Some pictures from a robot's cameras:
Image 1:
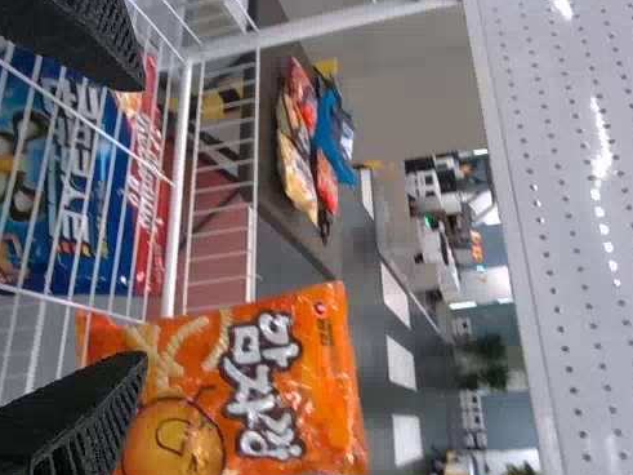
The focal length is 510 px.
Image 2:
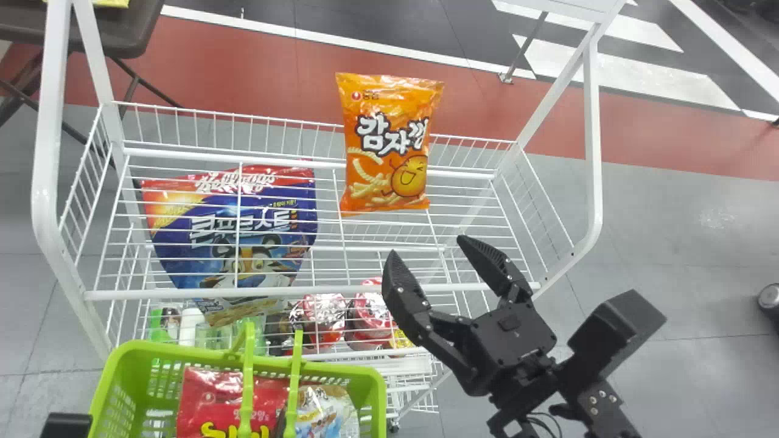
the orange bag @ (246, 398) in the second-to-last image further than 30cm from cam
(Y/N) Y
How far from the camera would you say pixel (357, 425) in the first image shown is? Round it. Looks like 43cm.
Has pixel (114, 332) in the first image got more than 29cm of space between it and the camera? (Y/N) Y
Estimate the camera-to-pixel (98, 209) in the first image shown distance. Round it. It's about 52cm away.
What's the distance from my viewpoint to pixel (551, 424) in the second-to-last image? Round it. Estimated at 39cm.
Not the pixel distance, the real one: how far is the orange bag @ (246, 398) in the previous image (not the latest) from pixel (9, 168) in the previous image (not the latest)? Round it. 32cm or so.
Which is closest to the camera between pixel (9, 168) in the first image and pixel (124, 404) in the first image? Pixel (124, 404) in the first image, I think.
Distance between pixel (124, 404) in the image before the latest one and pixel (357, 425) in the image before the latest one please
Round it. 32cm
